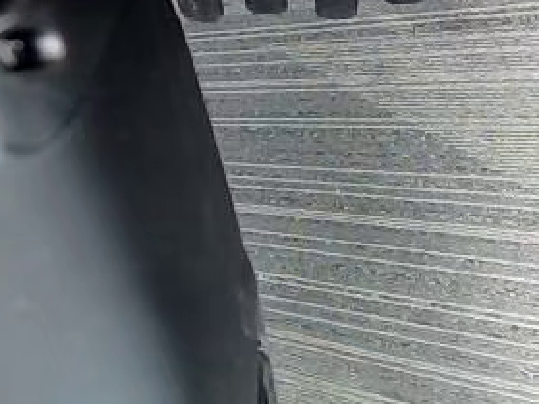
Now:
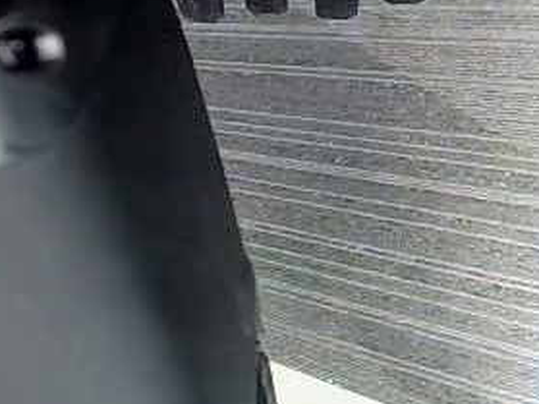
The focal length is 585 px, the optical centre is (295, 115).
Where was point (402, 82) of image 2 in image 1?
[403, 127]
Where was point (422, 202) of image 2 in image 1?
[432, 244]
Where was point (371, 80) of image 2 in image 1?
[373, 127]
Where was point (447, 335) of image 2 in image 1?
[469, 380]
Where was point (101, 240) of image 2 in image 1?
on the gripper
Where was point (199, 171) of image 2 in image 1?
on the gripper
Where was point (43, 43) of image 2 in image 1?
on the gripper
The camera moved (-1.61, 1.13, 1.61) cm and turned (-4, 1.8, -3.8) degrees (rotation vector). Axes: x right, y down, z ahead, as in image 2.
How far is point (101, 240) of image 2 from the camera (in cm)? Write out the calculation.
Match in image 1: it moves with the camera, so can't triangulate
Depth: about 5.3 cm
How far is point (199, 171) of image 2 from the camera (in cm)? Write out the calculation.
Match in image 1: it moves with the camera, so can't triangulate
Depth: about 6.6 cm
